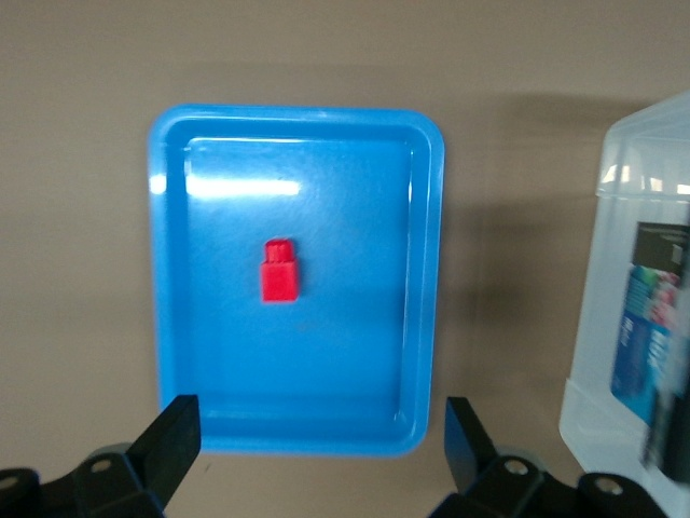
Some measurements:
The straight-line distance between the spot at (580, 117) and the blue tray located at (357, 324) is 29.4 cm.
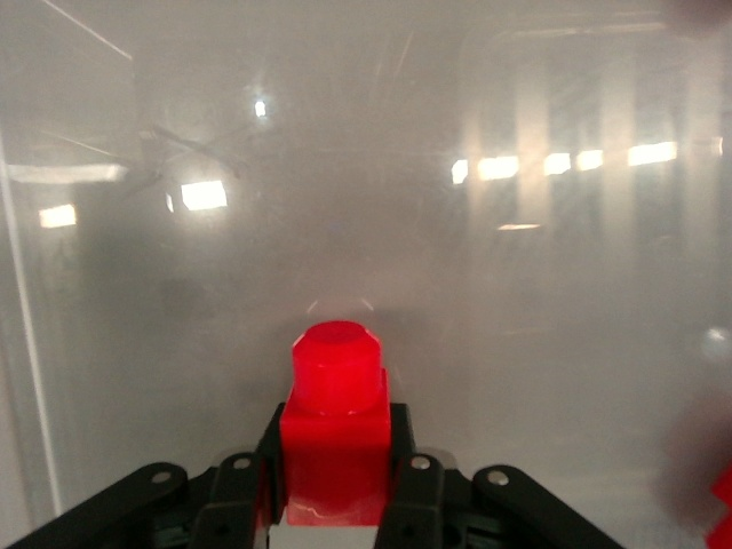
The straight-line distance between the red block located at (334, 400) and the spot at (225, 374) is 5.6 cm.
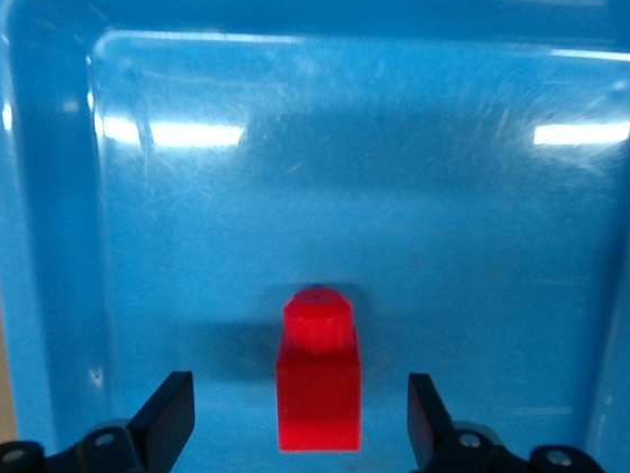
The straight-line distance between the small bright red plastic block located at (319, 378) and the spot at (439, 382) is 6.9 cm.
